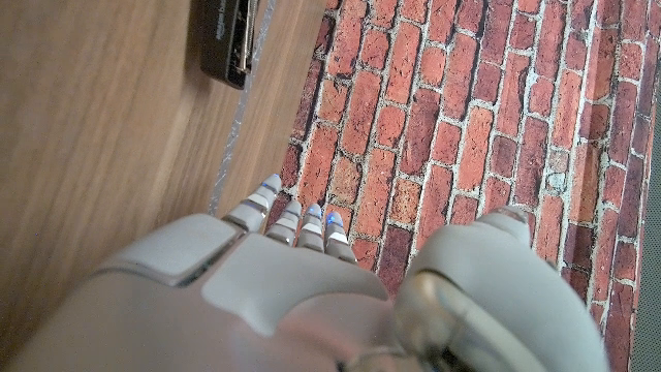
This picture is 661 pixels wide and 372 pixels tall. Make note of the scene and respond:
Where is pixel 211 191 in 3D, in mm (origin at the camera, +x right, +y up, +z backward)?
(-118, 2, -220)

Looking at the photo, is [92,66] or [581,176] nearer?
[92,66]

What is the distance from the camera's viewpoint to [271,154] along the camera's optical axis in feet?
1.28

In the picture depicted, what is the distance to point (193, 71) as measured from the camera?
15.6cm

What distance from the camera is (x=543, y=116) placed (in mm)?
544

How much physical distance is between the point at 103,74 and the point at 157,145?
4.6cm

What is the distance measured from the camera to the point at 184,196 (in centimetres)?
18.1

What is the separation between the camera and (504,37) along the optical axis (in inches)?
21.55

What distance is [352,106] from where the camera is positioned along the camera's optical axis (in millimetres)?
517

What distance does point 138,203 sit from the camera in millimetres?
137

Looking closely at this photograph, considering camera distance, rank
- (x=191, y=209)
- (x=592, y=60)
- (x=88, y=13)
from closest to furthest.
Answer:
1. (x=88, y=13)
2. (x=191, y=209)
3. (x=592, y=60)

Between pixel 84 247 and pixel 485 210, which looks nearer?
pixel 84 247

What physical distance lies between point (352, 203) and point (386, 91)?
9.76 inches

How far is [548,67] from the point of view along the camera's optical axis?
0.55 m

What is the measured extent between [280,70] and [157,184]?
24.5 centimetres

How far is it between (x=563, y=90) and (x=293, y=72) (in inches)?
25.15

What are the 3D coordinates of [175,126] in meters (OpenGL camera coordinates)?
(-0.105, 0.041, -0.152)

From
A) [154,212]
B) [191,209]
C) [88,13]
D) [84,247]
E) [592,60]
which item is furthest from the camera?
[592,60]

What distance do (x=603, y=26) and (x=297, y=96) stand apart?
0.78 metres

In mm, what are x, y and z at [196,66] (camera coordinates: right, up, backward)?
(-95, 81, -158)

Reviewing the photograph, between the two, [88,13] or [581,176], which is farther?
[581,176]

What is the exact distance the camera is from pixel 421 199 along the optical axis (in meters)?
0.51

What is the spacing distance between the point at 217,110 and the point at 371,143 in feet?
1.21
